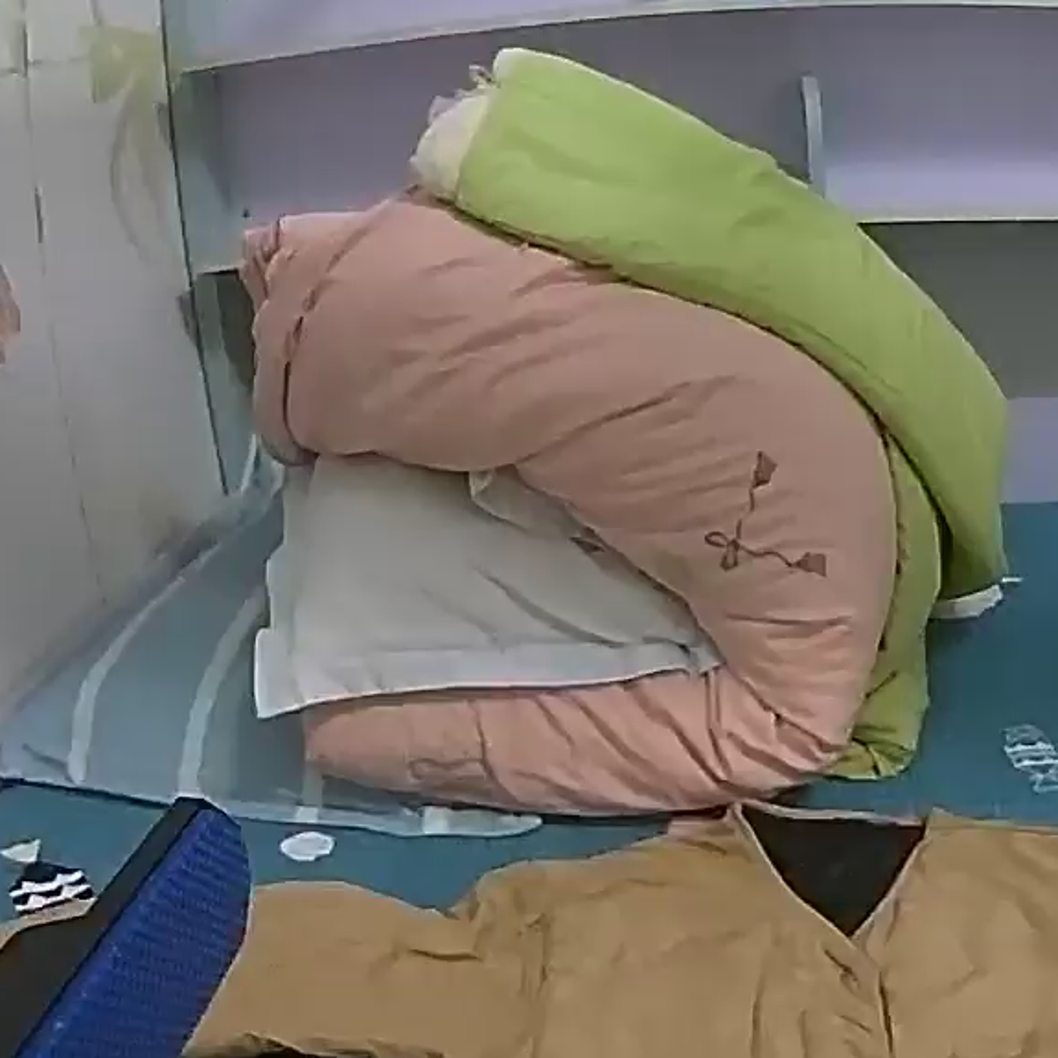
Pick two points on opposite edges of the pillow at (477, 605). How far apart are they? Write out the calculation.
Physical size: about 16.9 cm
Edges: (465, 478), (486, 693)
Size in the image = sqrt((486 - 465)^2 + (693 - 478)^2) = 216 px
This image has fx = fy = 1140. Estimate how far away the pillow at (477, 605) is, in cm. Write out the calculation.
Distance = focal length * physical size / size in the image = 1140 * 16.9 / 216 = 89.2 cm
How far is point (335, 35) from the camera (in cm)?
123.1
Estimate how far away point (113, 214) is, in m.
1.084
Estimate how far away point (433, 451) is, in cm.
85.9
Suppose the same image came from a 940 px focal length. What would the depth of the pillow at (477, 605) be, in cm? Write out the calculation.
Distance = focal length * physical size / size in the image = 940 * 16.9 / 216 = 73.5 cm
